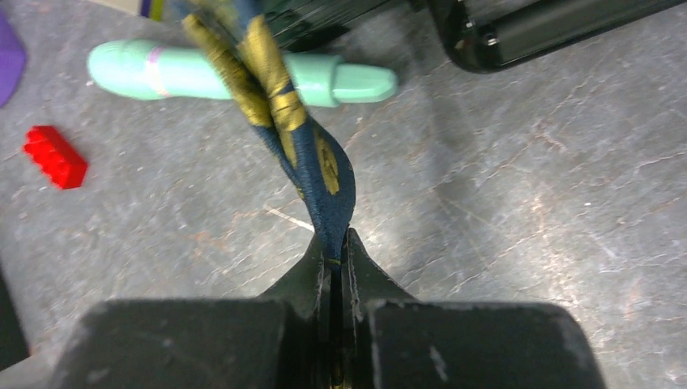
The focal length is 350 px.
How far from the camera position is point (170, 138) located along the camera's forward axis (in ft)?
0.990

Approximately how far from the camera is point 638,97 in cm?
17.7

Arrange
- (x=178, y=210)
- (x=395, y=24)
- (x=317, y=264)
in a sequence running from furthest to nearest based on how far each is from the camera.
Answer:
(x=178, y=210)
(x=395, y=24)
(x=317, y=264)

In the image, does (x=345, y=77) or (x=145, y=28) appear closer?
(x=345, y=77)

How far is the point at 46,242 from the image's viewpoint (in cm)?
40.3

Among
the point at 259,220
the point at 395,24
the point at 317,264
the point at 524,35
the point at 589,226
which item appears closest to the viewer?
the point at 317,264

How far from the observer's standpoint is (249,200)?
28.1cm

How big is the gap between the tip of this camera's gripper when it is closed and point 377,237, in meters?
0.099

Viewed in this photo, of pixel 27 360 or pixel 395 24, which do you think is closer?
pixel 395 24

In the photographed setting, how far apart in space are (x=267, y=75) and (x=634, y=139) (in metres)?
0.198

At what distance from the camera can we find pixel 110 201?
346 millimetres

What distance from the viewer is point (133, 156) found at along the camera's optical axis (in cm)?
32.3

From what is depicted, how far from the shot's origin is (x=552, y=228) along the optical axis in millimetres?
202

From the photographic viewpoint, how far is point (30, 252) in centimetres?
42.0

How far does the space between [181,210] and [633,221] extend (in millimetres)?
325

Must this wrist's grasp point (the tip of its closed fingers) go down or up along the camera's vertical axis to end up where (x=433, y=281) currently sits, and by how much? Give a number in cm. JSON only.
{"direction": "down", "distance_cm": 4.1}

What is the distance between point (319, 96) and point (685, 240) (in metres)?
0.212

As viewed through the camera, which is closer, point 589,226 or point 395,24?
point 589,226

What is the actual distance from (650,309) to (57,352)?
0.594 metres

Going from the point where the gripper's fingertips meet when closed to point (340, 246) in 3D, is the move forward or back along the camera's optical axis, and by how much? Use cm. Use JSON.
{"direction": "back", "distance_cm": 3.7}

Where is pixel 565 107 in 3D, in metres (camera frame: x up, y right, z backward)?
(0.048, 0.122, -0.189)

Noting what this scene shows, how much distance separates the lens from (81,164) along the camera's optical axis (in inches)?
13.62

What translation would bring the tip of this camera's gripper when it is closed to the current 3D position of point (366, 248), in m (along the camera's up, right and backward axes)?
(-0.021, 0.019, -0.099)

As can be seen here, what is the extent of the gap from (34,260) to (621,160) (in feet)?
1.900

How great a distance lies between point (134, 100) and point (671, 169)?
0.384 metres

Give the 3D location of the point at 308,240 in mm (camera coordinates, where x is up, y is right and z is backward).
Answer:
(-34, -25, -267)

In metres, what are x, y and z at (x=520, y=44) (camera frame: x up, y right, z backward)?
(0.077, 0.091, -0.176)
